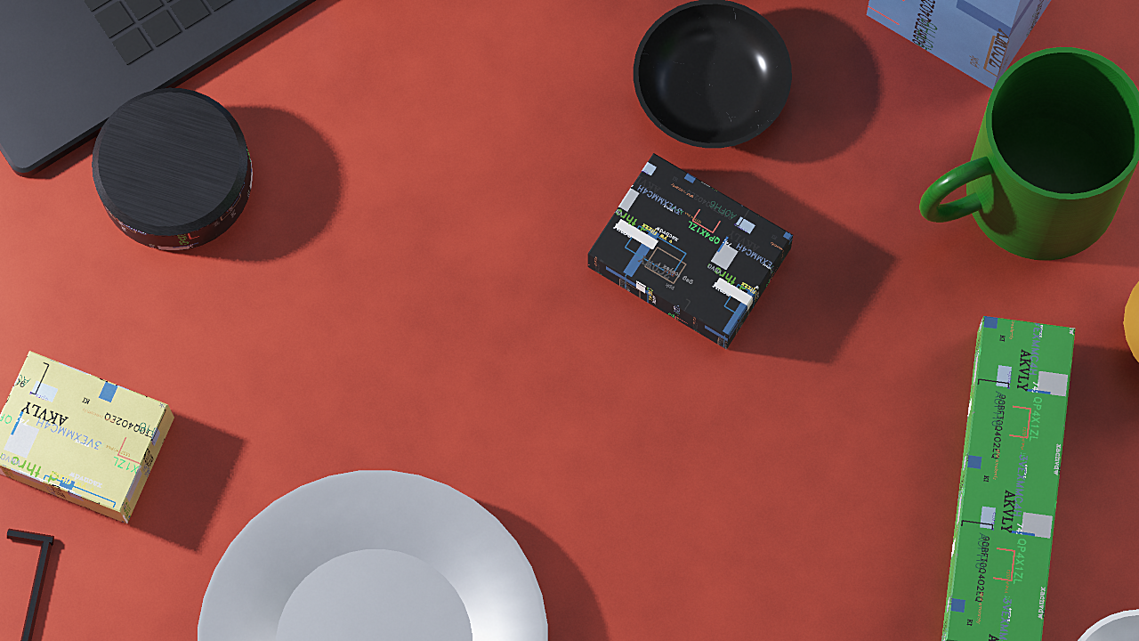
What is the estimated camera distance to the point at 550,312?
1909 mm

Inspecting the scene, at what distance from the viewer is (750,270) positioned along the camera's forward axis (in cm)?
188.7

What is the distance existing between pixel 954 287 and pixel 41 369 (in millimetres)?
496

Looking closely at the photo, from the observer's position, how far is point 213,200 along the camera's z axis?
6.209 feet

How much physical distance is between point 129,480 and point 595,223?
291 mm

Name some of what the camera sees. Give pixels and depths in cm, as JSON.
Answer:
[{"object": "box", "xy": [690, 250], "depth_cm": 189.0}, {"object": "bowl", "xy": [712, 73], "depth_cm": 194.2}]

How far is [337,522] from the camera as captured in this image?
1867mm

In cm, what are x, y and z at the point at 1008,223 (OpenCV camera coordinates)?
(23.5, -5.2, 187.6)

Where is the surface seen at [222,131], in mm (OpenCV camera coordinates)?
(-189, -103, 1903)

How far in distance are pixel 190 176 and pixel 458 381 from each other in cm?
18.3

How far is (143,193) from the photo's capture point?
6.214ft

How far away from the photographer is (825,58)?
6.392 ft

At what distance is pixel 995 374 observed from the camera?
1862 millimetres

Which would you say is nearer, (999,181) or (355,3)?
(999,181)

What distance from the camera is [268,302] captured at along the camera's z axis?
6.275ft

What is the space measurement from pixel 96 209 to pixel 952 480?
492mm
